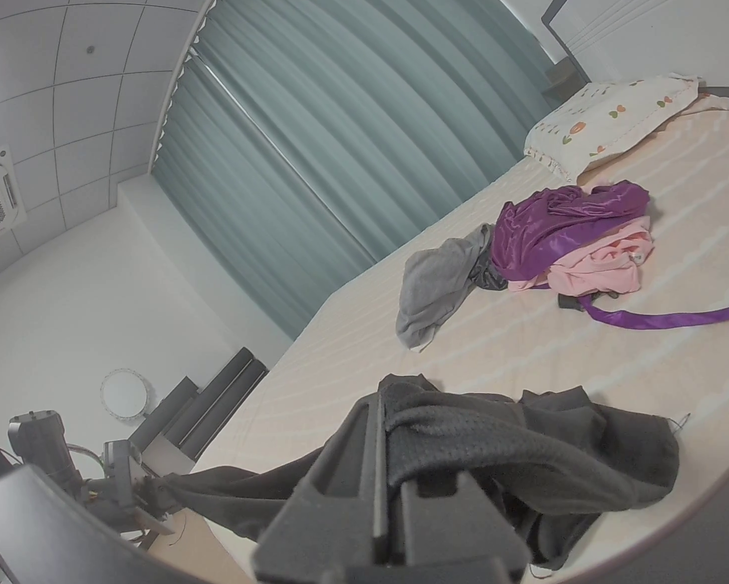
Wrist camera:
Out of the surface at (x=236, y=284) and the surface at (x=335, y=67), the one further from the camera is the surface at (x=236, y=284).
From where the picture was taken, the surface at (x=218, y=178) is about 2.08 m away.
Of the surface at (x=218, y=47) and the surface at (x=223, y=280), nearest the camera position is the surface at (x=218, y=47).
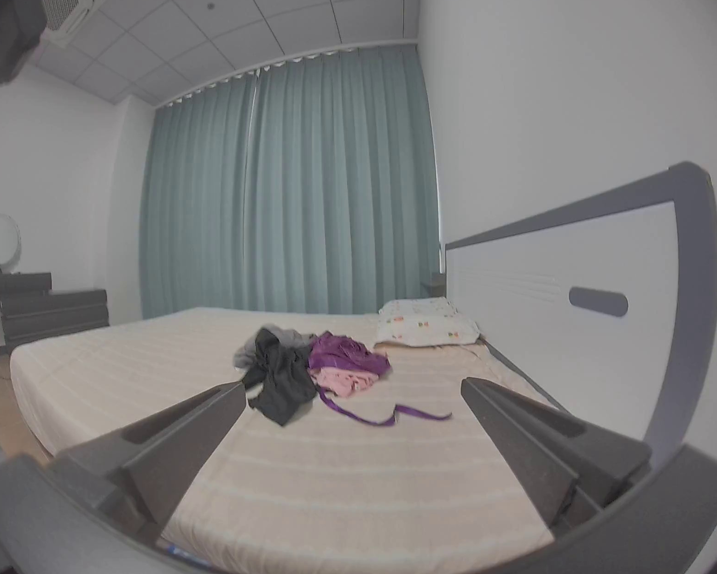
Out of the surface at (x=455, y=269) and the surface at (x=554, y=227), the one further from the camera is the surface at (x=455, y=269).
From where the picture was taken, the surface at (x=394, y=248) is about 1.88 m away.
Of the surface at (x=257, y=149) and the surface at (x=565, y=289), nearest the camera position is the surface at (x=565, y=289).
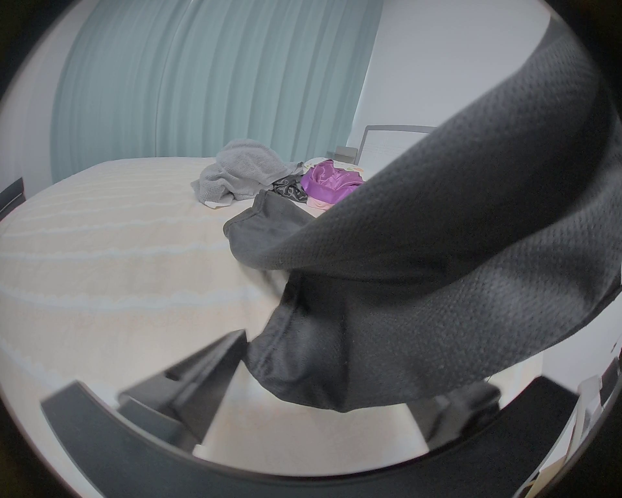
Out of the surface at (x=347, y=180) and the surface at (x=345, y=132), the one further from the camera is the surface at (x=345, y=132).
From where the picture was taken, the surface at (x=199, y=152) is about 1.10 m away.
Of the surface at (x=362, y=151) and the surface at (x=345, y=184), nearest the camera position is the surface at (x=345, y=184).
